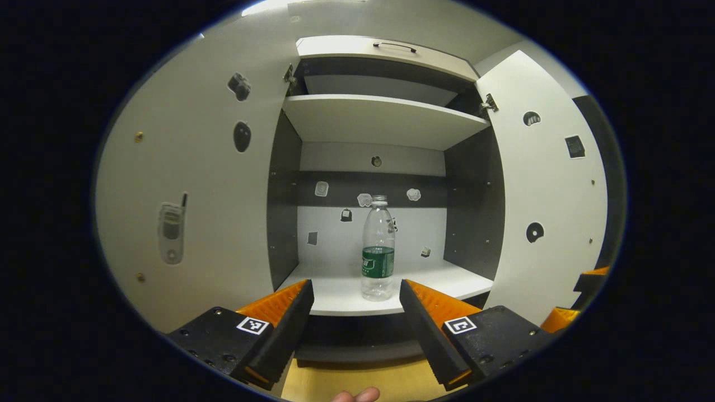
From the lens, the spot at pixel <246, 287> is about 16.2cm away.
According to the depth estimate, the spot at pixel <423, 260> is 54.2cm from the camera.
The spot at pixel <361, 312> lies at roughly 25.6cm from the camera.
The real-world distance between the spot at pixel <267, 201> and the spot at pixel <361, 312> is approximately 27.8cm.
